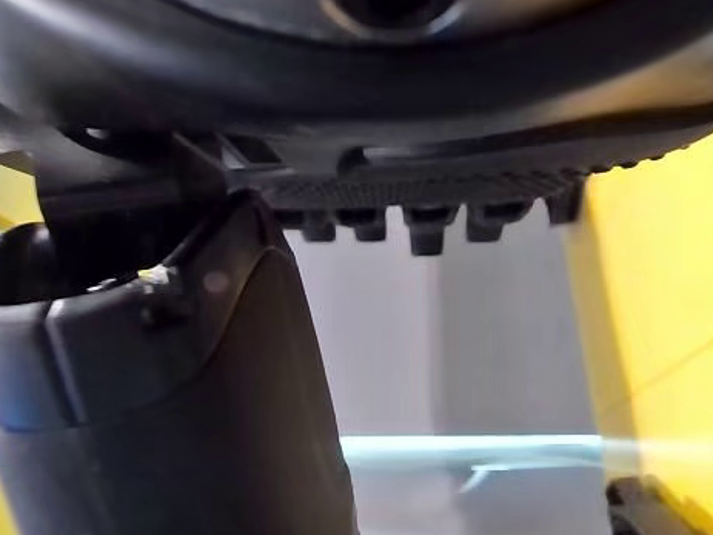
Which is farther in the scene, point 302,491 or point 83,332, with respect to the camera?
point 302,491

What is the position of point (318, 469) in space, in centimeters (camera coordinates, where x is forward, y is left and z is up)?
(7.4, 0.6, -3.3)

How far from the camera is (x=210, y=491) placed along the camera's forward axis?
56 mm

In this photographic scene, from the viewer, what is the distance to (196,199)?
0.064 meters

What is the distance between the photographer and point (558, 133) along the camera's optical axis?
0.064 meters

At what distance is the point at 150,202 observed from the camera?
62 mm

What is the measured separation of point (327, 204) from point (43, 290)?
0.156ft

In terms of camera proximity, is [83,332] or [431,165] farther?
[431,165]

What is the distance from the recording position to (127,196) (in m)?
0.062

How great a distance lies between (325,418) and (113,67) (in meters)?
0.061

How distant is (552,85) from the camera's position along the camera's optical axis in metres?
0.052

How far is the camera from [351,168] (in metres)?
0.071

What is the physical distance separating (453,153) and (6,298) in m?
0.065

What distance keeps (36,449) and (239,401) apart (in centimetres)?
2.3

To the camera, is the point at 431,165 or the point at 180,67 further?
the point at 431,165

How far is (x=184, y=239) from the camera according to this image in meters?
0.064

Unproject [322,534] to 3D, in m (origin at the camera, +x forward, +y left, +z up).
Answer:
(0.074, 0.005, -0.043)

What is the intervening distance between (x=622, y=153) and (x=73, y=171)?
0.258 ft

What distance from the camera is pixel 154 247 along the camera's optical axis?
0.215 ft

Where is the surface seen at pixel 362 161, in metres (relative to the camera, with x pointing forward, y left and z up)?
(0.068, -0.001, 0.015)

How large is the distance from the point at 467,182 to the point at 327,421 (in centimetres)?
4.8
